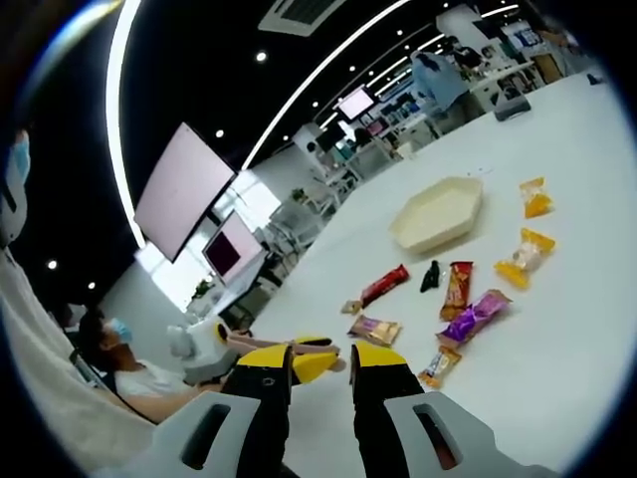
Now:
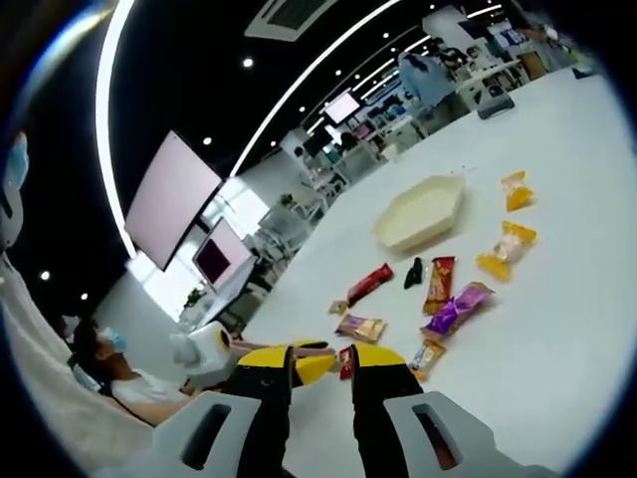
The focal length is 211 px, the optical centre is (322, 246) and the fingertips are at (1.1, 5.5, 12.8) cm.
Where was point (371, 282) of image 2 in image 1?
[386, 283]
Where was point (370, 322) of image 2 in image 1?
[385, 324]
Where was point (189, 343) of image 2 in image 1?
[185, 336]
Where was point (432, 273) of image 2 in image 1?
[450, 277]
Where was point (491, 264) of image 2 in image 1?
[509, 271]
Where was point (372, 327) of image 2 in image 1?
[387, 330]
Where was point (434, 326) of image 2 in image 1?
[451, 332]
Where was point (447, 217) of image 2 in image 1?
[466, 220]
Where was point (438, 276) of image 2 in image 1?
[456, 281]
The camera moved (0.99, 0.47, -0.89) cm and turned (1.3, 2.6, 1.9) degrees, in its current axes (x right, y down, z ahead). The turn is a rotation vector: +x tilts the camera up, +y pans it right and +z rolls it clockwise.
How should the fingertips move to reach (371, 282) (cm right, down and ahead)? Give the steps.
In image 1: (386, 283)
Lens distortion: small
Corrected for the turn = (386, 283) rotated by (-1.3, -2.6, -1.9) degrees = (377, 285)
Disparity in x = 377 - 371 = 6 px, too small to triangulate
Estimated depth: about 33.4 cm
Right of the camera: about 8.0 cm
Down from the camera: about 5.8 cm
Offset = (right, down, depth) - fingertips = (8.0, 5.8, 33.4) - (1.1, 5.5, 12.8) = (6.9, 0.3, 20.6) cm
Is that point where the fingertips would close? no
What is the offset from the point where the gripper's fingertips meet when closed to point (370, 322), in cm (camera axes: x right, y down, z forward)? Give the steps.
In image 1: (385, 324)
Lens distortion: small
Corrected for the turn = (385, 324) rotated by (-1.3, -2.6, -1.9) degrees = (378, 326)
Disparity in x = 378 - 370 = 8 px, too small to triangulate
Estimated depth: about 26.0 cm
Right of the camera: about 6.3 cm
Down from the camera: about 9.9 cm
Offset = (right, down, depth) - fingertips = (6.3, 9.9, 26.0) - (1.1, 5.5, 12.8) = (5.2, 4.4, 13.2) cm
Is that point where the fingertips would close? no
